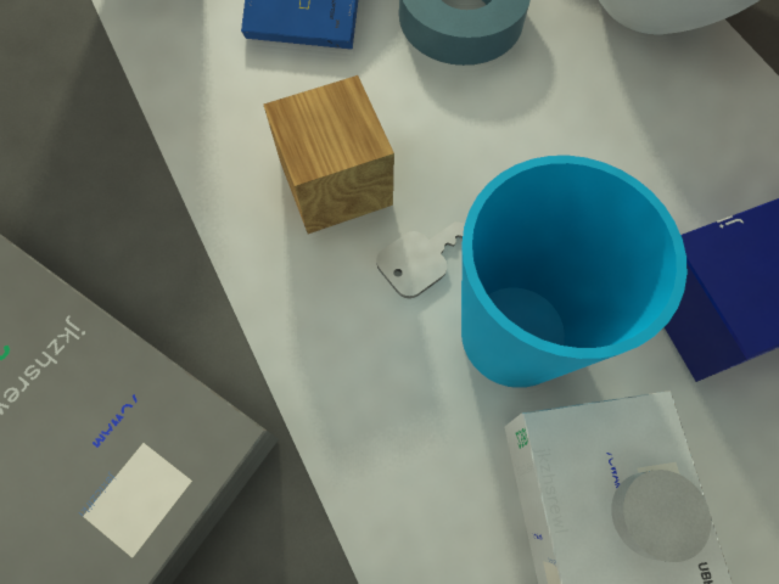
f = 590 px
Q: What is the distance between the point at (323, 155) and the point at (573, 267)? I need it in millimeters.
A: 108 mm
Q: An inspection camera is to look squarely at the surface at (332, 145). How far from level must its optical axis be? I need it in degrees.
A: 90 degrees
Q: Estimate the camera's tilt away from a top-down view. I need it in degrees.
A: 21 degrees
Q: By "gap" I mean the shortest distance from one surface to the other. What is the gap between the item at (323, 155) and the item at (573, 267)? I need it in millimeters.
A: 54 mm
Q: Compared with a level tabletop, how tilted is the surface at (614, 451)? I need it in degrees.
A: 0 degrees
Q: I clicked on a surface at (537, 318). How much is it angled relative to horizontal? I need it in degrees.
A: 0 degrees
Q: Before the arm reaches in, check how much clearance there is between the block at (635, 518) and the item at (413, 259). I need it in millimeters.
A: 66 mm
